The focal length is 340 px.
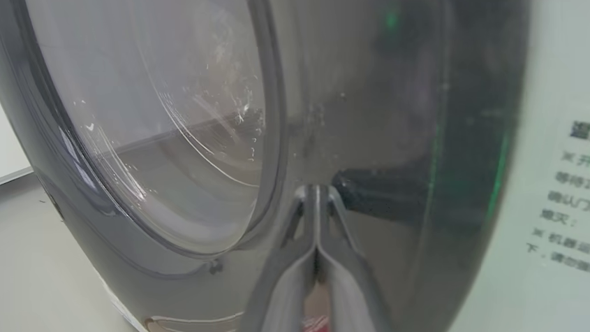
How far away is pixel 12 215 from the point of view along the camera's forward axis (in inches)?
39.89

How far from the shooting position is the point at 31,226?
0.95 meters

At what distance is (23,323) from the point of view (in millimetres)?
635

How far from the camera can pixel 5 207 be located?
1056mm

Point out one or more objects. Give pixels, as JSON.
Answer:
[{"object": "washing machine door", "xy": [401, 88]}]

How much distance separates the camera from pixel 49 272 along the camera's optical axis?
2.517ft

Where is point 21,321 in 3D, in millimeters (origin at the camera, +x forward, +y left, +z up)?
(639, 534, -302)

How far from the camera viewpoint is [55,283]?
0.73 meters

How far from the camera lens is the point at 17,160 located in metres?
0.96

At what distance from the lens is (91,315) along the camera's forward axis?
64.0 cm
